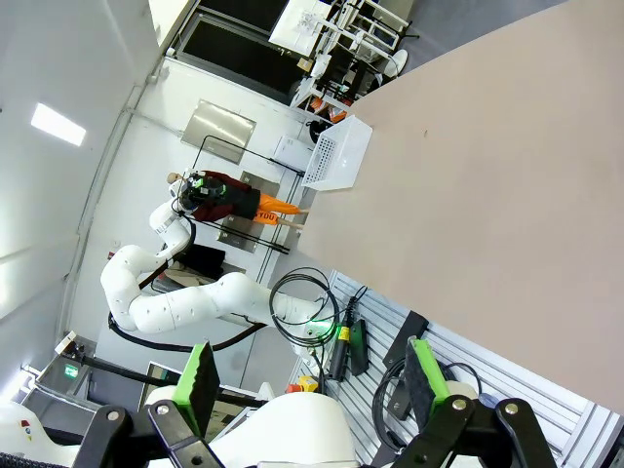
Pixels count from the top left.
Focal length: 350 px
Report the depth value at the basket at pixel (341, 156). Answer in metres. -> 0.959 metres.
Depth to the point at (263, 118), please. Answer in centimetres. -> 433.1 centimetres.
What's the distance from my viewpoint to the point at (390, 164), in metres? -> 0.828 metres.
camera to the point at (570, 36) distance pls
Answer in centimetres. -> 38.0 centimetres.
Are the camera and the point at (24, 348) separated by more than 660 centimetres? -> No.
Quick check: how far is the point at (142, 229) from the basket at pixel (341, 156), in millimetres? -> 3803 millimetres.
